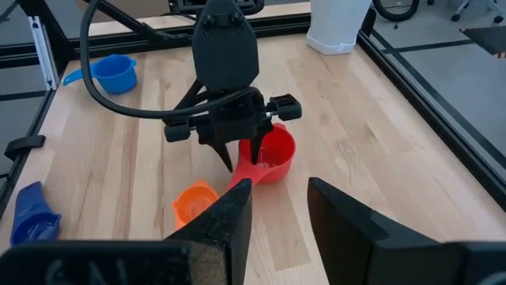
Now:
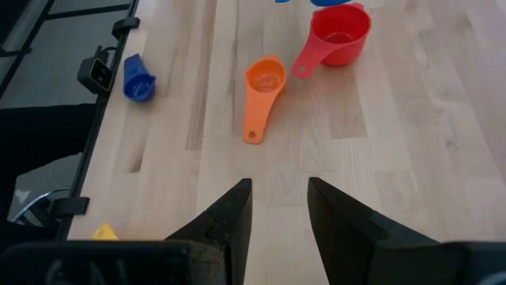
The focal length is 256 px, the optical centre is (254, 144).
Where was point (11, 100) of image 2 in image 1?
out of view
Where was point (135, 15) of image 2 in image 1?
[39, 133]
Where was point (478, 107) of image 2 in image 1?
[399, 213]
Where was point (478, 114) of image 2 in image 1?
[401, 221]
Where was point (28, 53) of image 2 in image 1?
out of view
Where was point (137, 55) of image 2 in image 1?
[37, 184]
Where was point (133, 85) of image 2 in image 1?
[26, 229]
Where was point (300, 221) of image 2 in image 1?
out of view
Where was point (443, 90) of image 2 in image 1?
[367, 199]
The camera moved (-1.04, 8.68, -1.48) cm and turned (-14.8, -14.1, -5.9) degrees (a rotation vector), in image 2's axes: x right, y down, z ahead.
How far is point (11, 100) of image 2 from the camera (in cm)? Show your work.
Same point in image 1: out of view, so can't triangulate
Depth by eye ≈ 152.2 cm
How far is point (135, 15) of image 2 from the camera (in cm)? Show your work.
Same point in image 1: (39, 133)
Lens distortion: small
Without the rotation = (39, 133) rotated by (14.8, 14.1, 5.9) degrees = (127, 54)
Disparity in y = 54 - 15 = 39 px
Pixels from centre = 54 - 144 = -90 px
Depth = (focal length · move down - pixels from centre · move ahead) / disparity = (256 · 8.68 - (-90) · (-1.48)) / 39 = (2222.08 - 133.2) / 39 = 2088.88 / 39 = 53.6 cm
